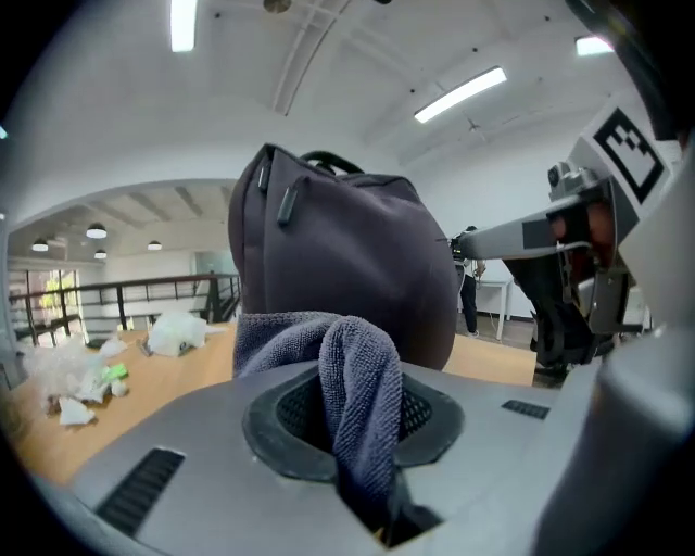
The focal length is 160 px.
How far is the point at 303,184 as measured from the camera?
0.438 feet

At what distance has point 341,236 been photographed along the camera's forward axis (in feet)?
0.440

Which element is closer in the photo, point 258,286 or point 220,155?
point 258,286

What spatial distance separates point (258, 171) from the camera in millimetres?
144

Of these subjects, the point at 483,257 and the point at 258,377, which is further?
the point at 483,257

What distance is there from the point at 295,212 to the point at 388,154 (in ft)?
12.392

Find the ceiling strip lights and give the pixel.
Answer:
(463,95)

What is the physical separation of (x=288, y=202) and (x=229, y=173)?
2.372m

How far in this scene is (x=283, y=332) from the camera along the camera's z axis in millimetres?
94

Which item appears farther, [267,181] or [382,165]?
[382,165]

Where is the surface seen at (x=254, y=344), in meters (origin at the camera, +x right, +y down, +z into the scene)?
(-0.062, 0.044, 0.095)

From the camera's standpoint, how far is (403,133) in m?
2.296

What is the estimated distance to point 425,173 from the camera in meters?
2.981

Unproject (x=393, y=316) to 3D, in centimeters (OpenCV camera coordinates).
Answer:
(3.9, 3.4, 13.9)

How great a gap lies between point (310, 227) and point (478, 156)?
3666 mm

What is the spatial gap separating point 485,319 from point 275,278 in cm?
337.9

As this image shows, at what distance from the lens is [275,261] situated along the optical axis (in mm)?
114

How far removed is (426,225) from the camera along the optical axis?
20.2 cm
